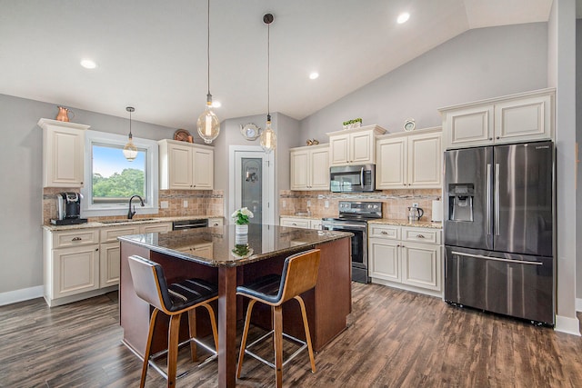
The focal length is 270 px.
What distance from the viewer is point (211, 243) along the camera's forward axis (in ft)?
6.98

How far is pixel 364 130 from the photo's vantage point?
13.8ft

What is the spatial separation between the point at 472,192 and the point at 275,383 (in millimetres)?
2760

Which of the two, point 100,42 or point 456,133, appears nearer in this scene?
point 100,42

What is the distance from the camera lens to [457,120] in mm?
3193

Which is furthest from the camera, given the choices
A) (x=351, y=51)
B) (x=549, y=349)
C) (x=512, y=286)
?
(x=351, y=51)

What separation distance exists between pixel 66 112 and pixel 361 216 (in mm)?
4482

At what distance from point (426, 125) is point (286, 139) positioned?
2.36 metres

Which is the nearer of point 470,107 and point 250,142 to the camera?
point 470,107

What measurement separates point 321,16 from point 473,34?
90.6 inches

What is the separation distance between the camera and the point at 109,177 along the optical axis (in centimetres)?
425

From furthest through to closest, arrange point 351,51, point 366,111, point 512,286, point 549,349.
point 366,111 > point 351,51 > point 512,286 > point 549,349

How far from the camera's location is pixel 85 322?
9.19 feet

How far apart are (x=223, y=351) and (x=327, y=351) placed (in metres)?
1.00

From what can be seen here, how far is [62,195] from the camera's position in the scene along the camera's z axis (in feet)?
11.4

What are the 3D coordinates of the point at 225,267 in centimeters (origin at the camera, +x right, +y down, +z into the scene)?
(-39, 44, 161)

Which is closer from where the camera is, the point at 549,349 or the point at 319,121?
the point at 549,349

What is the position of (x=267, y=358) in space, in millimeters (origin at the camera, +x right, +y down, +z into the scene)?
(-185, 1314, 2158)

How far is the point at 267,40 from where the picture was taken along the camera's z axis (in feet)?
10.3

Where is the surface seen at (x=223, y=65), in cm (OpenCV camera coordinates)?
(-87, -164, 346)

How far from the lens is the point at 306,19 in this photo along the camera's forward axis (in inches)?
115

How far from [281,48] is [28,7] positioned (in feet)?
7.61

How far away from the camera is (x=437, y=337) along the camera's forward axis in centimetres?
248
